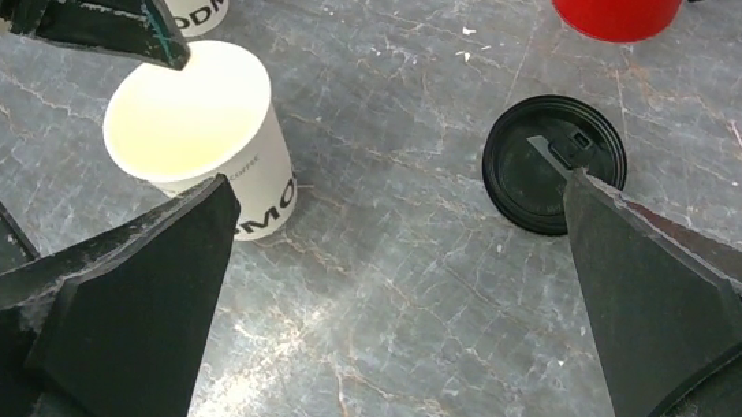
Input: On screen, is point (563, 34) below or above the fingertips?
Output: Above
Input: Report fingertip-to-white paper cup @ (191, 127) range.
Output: Around 9 inches
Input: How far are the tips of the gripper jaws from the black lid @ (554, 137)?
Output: Around 11 inches
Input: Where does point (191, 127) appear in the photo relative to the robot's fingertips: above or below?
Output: Above
